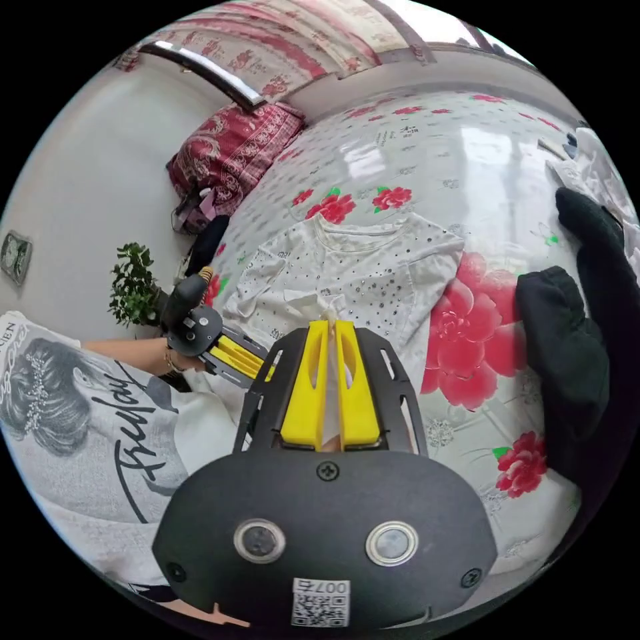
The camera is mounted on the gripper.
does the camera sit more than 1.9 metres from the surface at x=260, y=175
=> Nope.
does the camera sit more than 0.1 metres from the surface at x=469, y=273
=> Yep.
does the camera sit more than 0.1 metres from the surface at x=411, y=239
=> Yep.
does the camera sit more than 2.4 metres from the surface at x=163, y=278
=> Nope.
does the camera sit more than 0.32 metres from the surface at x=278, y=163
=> Yep.
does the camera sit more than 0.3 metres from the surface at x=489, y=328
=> Nope.
